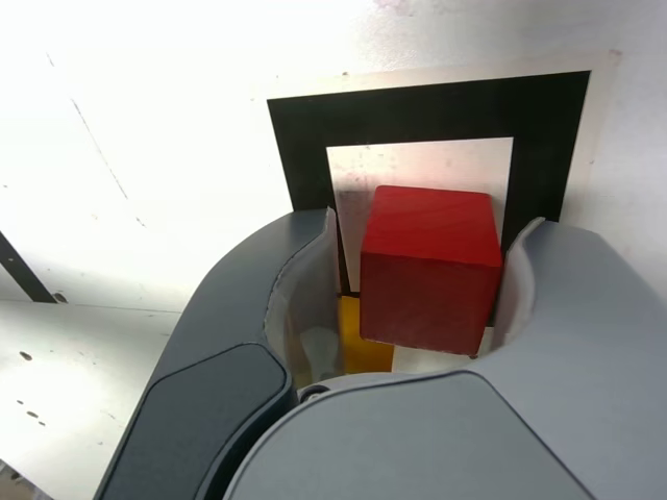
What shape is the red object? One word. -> Cube
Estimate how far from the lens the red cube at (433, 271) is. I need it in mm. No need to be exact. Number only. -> 117
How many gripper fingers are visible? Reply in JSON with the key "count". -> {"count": 2}
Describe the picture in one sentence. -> A grey gripper has its two fingers on either side of a red cube, above a scuffed white surface marked with a black square outline.
